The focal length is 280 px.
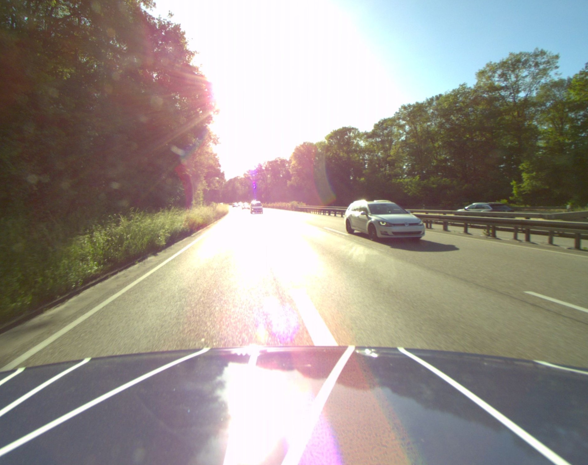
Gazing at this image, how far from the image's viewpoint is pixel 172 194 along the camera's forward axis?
73.9 feet

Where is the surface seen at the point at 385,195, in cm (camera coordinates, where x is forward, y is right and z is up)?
(6774, 2040, 887)

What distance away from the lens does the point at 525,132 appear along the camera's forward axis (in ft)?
176

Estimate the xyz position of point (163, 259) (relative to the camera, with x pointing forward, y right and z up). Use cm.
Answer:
(850, -417, -83)

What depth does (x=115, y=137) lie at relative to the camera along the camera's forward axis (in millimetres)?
11642

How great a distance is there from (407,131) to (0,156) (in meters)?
81.3

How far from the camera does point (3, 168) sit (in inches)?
255

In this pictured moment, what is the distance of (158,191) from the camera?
1915 centimetres

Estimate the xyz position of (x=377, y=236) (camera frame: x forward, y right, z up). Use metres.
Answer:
(13.18, 3.55, -0.09)

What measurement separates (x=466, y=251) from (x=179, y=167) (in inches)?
815

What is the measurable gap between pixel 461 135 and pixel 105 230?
7403 cm

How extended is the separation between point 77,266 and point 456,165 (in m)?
75.4

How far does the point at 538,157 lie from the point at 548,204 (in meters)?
6.87

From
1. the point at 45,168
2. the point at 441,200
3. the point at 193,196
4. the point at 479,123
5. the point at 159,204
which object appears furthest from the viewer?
the point at 479,123

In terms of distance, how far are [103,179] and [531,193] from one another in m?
56.0

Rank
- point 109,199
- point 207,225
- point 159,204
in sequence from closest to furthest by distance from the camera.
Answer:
point 109,199 < point 159,204 < point 207,225

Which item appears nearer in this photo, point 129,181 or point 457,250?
point 457,250

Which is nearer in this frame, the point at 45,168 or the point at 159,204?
the point at 45,168

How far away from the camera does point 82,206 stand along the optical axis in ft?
32.1

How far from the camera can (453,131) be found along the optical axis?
59144mm

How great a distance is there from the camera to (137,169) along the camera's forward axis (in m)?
14.9

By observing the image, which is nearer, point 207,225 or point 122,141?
point 122,141

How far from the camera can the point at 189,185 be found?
2876 cm
